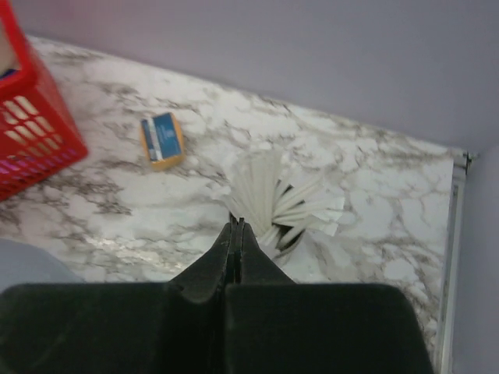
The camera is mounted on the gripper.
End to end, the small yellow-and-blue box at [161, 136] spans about 0.109 m.
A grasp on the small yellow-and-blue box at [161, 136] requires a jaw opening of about 0.075 m.
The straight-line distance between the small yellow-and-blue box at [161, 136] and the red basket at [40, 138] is 0.196 m.
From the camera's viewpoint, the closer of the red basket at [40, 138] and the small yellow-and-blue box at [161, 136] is the red basket.
